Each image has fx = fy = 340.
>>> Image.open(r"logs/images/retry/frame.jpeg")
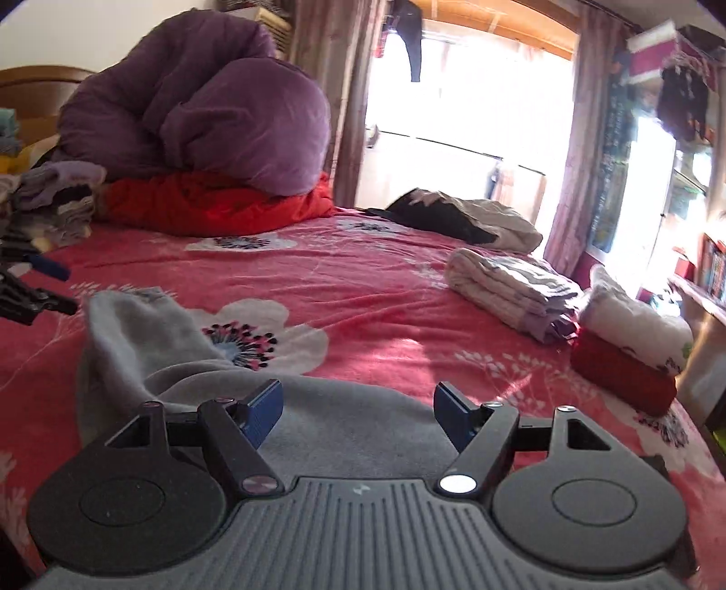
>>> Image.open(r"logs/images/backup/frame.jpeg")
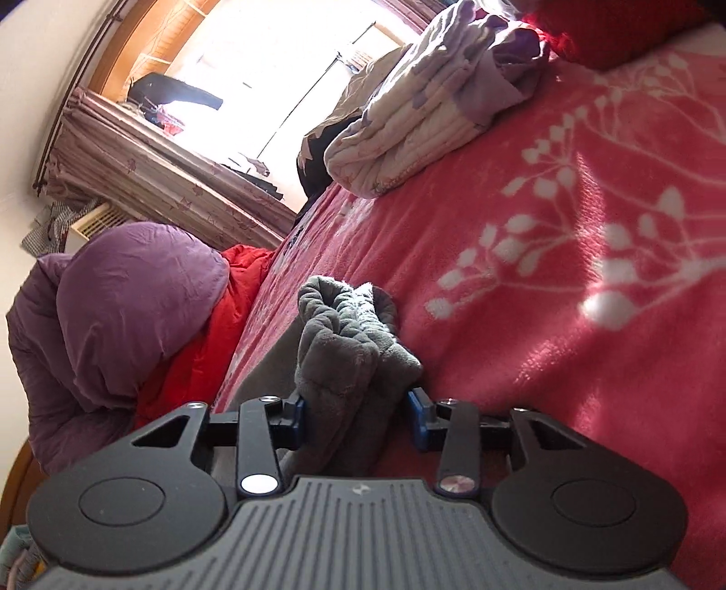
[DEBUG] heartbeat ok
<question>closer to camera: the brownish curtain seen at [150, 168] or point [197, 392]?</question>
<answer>Point [197, 392] is closest.</answer>
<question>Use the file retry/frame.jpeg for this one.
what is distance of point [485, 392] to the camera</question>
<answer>It's 35.2 centimetres away.</answer>
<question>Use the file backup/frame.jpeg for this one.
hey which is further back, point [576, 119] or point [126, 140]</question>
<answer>That's point [126, 140].</answer>
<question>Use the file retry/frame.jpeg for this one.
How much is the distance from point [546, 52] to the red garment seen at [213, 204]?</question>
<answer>371.2 centimetres or so.</answer>
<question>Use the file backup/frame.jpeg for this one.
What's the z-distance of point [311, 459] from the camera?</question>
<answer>The camera is 11.6 centimetres from point [311, 459].</answer>
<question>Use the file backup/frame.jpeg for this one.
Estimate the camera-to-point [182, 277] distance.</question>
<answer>Looks like 66.6 centimetres.</answer>
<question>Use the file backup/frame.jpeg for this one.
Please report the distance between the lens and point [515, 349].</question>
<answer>Roughly 11.4 centimetres from the viewpoint.</answer>
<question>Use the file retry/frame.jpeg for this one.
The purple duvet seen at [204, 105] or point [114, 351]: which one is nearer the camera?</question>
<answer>The nearer one is point [114, 351].</answer>
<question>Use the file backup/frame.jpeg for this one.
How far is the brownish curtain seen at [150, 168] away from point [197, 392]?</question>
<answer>About 183.5 centimetres.</answer>
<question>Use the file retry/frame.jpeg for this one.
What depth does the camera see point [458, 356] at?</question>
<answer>The camera is 40.0 centimetres from point [458, 356].</answer>
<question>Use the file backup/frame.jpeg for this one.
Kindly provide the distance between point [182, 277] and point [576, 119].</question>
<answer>Approximately 73.2 centimetres.</answer>
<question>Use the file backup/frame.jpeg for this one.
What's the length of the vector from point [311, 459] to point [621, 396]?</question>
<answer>Roughly 10.7 centimetres.</answer>
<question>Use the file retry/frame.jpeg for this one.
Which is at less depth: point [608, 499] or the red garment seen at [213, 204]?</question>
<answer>Point [608, 499], by the look of it.</answer>
